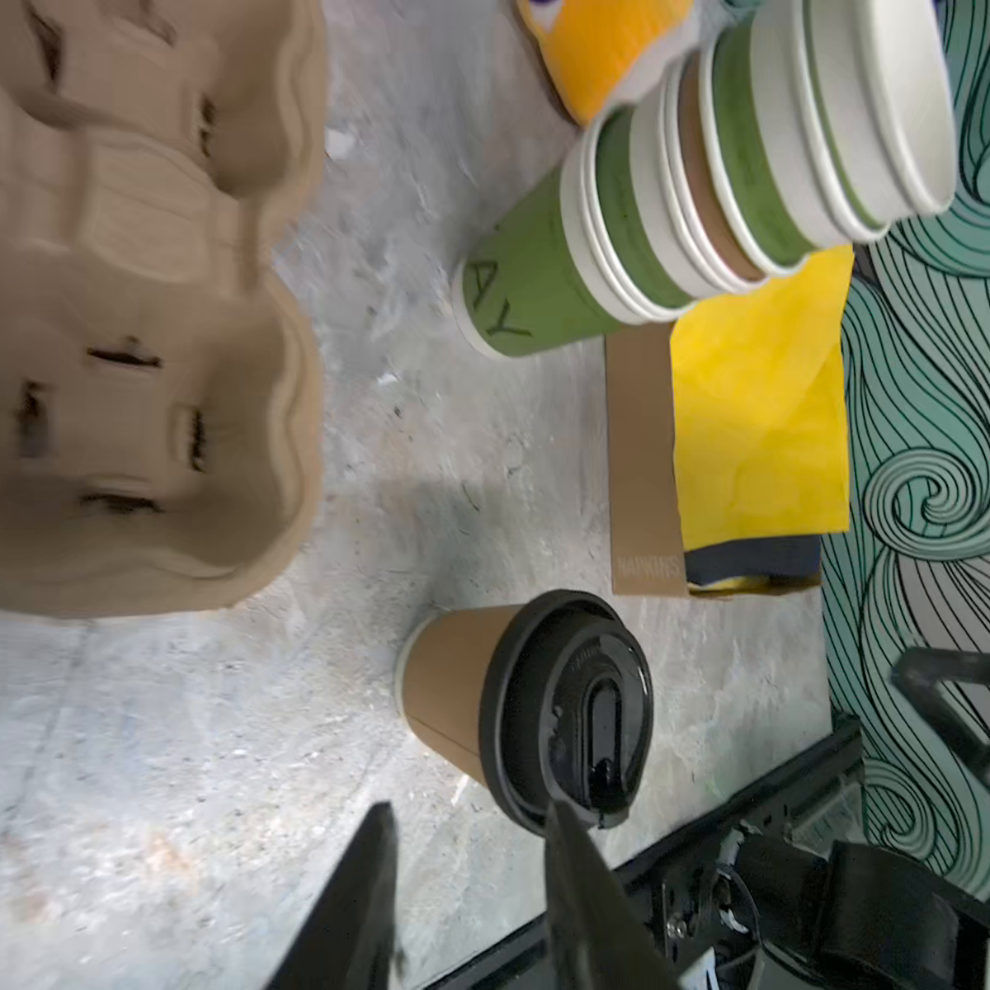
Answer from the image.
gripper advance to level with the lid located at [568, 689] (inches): 3.6
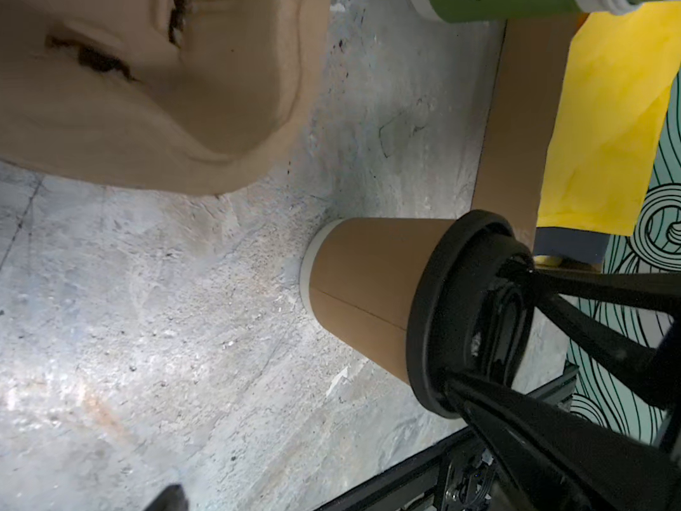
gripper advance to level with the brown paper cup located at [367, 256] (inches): 4.8
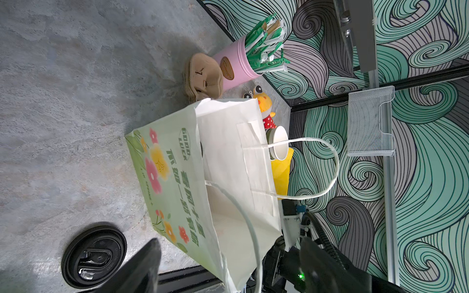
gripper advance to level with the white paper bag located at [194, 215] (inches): 3.2
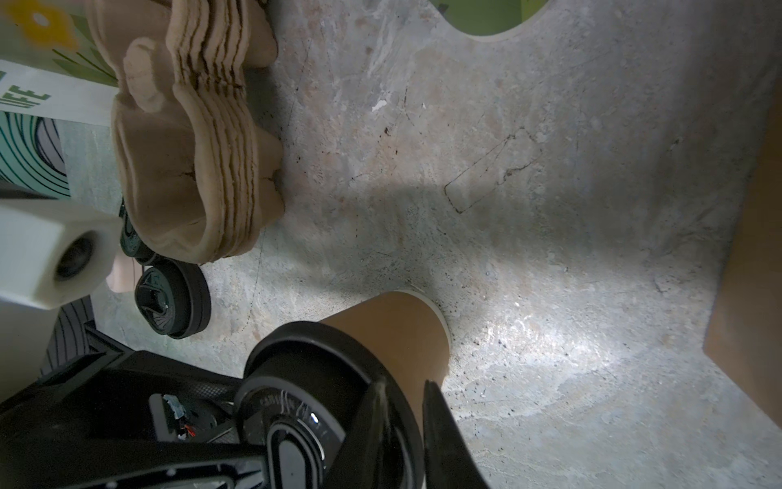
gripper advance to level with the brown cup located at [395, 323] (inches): 1.8
